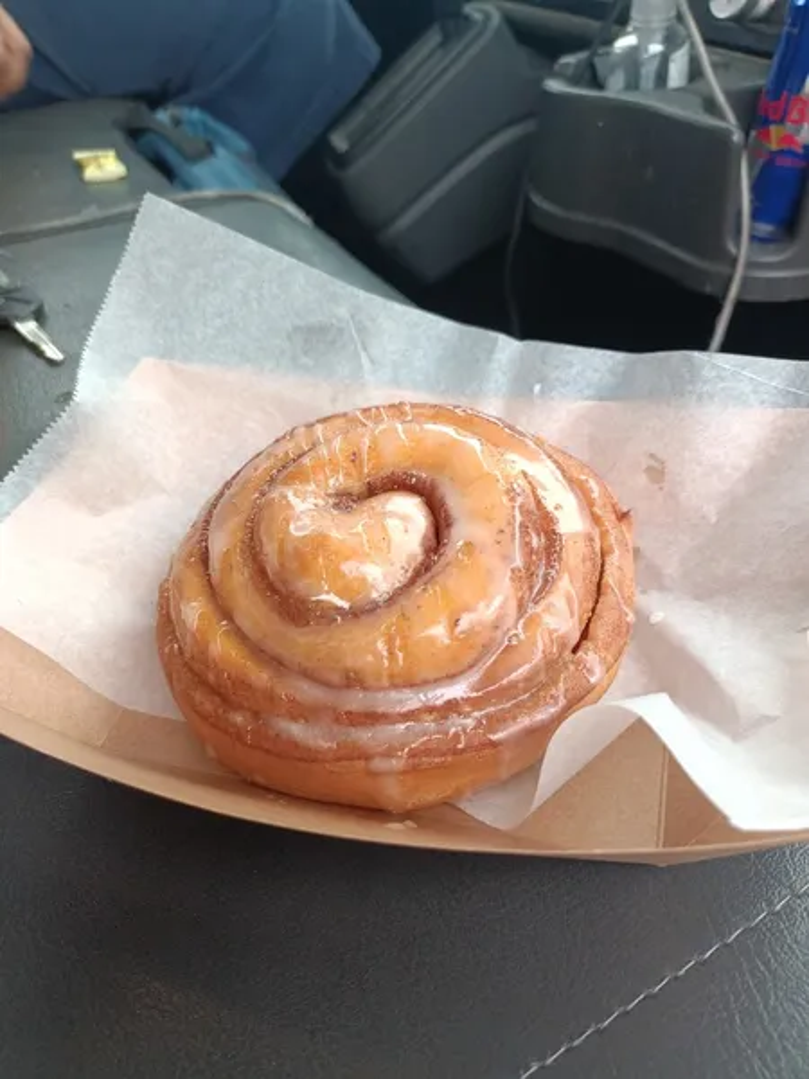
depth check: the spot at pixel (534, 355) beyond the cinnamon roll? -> yep
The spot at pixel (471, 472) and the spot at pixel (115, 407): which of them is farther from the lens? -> spot at pixel (115, 407)
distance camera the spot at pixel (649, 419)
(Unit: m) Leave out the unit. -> 0.499
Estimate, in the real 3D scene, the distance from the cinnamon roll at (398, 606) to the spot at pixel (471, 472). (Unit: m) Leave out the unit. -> 0.046
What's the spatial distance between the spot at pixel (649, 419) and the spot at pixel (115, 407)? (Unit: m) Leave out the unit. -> 0.163
